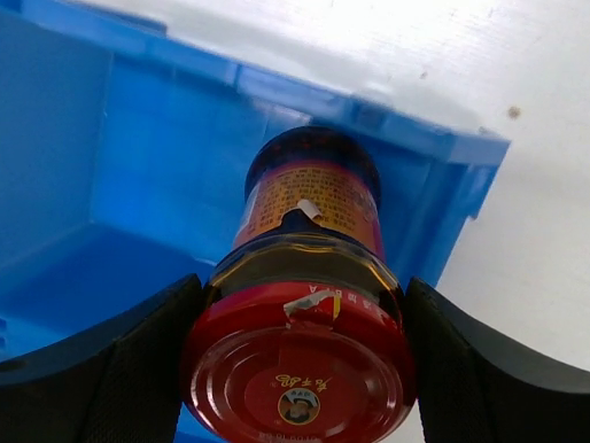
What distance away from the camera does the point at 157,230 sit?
31.1 centimetres

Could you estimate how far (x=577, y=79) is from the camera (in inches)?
9.45

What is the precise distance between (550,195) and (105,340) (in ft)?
0.849

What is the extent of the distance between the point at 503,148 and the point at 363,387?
0.478 feet

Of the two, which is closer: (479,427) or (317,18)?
(479,427)

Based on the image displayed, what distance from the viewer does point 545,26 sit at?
235 mm

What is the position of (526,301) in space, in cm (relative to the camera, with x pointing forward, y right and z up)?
(28.3, 15.2, -5.2)

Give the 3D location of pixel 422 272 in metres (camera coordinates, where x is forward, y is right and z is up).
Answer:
(0.235, 0.068, -0.027)

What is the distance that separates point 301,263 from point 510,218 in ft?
0.657

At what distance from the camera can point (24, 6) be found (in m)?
0.167

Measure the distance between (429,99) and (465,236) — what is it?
8.8 centimetres

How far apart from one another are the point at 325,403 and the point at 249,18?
0.731 ft

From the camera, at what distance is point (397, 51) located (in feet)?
0.827

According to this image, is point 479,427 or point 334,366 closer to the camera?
point 479,427

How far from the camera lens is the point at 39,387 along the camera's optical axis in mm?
65

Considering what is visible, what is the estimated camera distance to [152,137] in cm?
29.1

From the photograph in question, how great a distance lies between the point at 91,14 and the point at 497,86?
0.671 feet

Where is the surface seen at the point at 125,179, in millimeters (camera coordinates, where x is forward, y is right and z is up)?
(303, -111, 27)

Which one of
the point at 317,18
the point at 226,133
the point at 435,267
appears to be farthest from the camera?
the point at 226,133

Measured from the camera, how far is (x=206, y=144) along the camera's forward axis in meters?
0.286

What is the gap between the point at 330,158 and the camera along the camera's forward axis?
193mm

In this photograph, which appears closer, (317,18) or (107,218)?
(317,18)

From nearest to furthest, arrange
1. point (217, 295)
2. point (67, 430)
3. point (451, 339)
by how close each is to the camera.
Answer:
1. point (67, 430)
2. point (451, 339)
3. point (217, 295)
